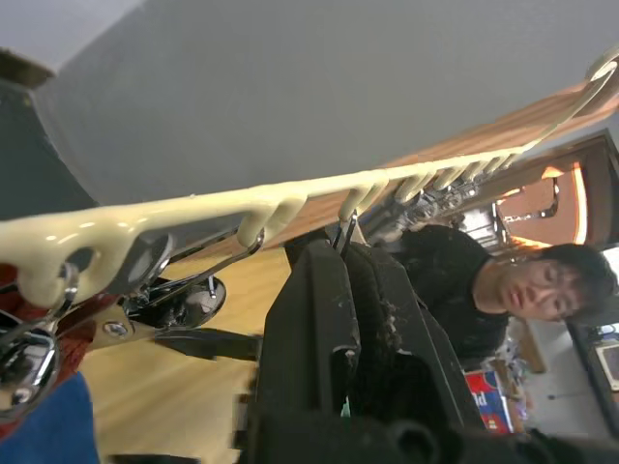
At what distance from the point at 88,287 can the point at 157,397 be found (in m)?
0.34

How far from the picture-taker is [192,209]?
6.9 centimetres

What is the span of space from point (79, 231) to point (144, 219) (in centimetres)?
1.0

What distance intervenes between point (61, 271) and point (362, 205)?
7.2 cm

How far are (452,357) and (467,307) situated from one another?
1.06 meters

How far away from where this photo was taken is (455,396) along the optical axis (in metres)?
0.06

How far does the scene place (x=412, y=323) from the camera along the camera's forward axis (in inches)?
2.65

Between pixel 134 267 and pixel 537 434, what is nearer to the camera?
pixel 537 434

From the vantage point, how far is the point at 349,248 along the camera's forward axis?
92mm

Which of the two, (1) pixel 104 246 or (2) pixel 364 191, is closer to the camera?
(1) pixel 104 246

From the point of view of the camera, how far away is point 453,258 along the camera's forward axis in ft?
3.50

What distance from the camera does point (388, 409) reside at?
0.06m

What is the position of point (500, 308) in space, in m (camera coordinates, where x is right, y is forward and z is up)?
(0.485, 0.957, -0.196)

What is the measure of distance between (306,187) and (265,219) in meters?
0.01

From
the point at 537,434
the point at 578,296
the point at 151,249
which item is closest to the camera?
the point at 537,434

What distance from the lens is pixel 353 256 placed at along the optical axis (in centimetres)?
8.8

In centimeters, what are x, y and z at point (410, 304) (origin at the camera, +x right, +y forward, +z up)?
(1.9, 7.2, -1.4)

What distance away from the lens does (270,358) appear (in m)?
0.06

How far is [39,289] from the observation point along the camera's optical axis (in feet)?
0.22

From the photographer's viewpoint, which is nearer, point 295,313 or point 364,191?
point 295,313

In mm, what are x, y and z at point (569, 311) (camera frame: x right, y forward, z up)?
(583, 840, -179)

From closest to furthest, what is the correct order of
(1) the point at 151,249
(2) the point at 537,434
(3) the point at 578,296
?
1. (2) the point at 537,434
2. (1) the point at 151,249
3. (3) the point at 578,296
